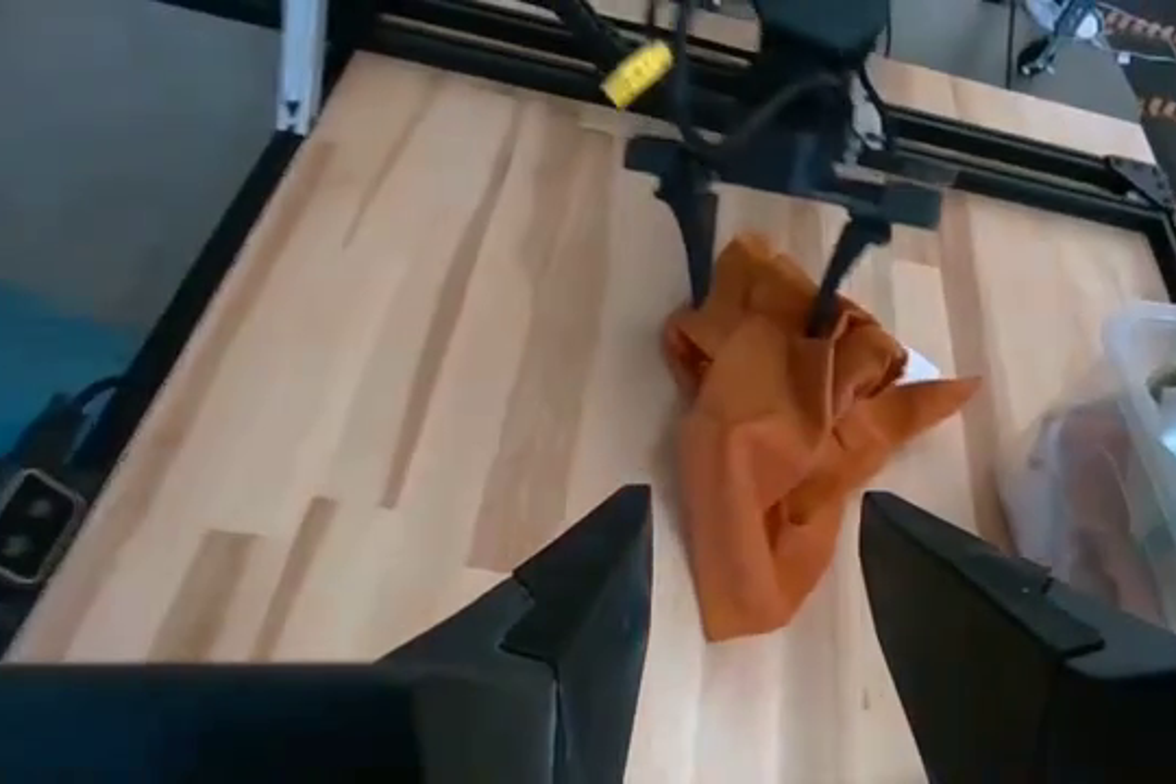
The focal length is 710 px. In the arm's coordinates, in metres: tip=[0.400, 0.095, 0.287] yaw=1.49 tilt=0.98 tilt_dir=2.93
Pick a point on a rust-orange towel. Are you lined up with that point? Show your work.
Rust-orange towel: at (800, 421)
Spot straight below the gripper: (601, 767)
Error right in the image ≈ 0.093 m
Error up in the image ≈ 0.168 m
Image right, in the arm's axes = (cos(yaw), sin(yaw)) = (cos(1.49), sin(1.49)) = (0.081, 0.997)
Image up, in the arm's axes = (-sin(yaw), cos(yaw)) = (-0.997, 0.081)
Move = error right × image right + error up × image up = 0.093 × (0.081, 0.997) + 0.168 × (-0.997, 0.081) = (-0.160, 0.106) m
Goal = tip + move = (0.400, 0.095) + (-0.160, 0.106) = (0.240, 0.201) m
Distance to move = √((-0.160)² + 0.106²) = 0.192 m
Lined up (within 0.02 m)? 0.192 ≥ 0.02, so no
